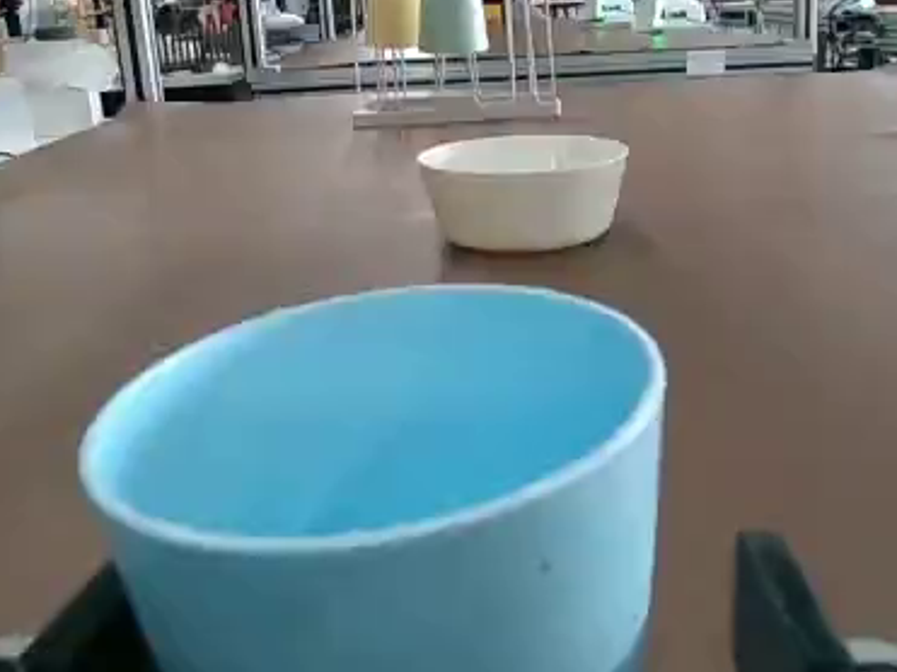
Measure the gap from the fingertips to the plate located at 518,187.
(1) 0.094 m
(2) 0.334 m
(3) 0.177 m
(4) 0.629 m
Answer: (2) 0.334 m
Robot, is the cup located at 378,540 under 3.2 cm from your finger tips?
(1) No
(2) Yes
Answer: (1) No
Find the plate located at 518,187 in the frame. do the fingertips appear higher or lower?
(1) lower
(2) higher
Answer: (1) lower
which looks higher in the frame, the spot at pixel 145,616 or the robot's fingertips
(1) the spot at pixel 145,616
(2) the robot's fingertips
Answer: (2) the robot's fingertips
